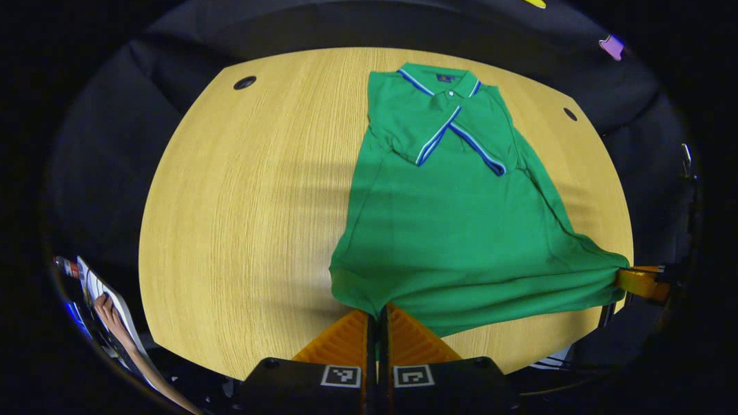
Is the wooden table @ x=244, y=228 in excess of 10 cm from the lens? yes
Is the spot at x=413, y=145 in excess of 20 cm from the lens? yes
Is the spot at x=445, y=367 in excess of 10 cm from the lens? no
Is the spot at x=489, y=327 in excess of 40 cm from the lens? no
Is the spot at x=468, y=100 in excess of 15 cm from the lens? yes
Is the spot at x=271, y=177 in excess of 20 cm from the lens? yes
